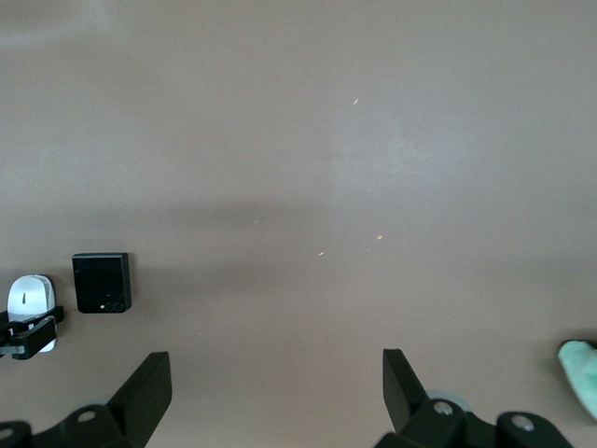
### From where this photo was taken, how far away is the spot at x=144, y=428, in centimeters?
12.3 cm.

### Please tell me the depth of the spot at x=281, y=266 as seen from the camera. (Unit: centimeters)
49.7 cm.

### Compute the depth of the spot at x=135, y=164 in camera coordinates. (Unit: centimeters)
48.8 cm.

